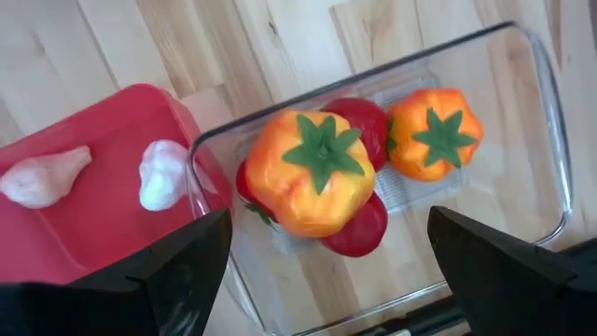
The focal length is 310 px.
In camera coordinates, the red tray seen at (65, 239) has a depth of 284 mm.
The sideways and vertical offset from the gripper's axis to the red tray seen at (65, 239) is 235 mm to the left and 105 mm down.
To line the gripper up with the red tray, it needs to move 235 mm to the left.
